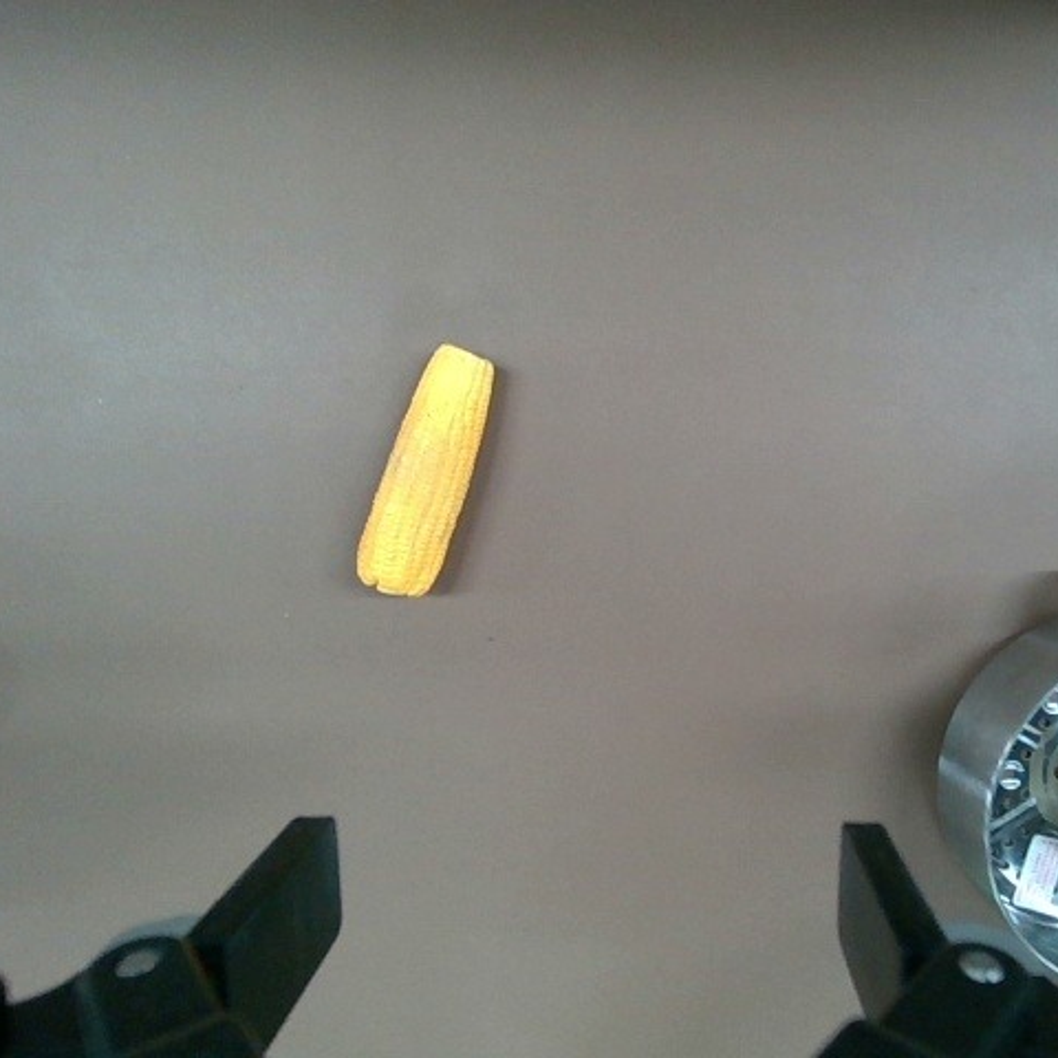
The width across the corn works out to 4.9 cm.
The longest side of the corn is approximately 15.1 cm.
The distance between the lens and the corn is 50.5 cm.
